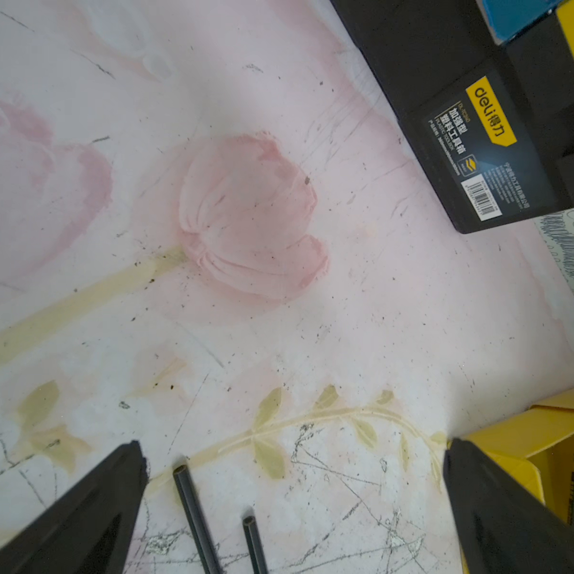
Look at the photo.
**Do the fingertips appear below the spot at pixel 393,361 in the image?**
Yes.

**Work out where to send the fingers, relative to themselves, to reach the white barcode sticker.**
Right by 165 millimeters; up by 26 millimeters; forward by 237 millimeters.

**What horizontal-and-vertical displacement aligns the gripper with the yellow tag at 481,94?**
Right by 145 millimeters; up by 95 millimeters.

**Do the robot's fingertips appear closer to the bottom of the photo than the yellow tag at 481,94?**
Yes.

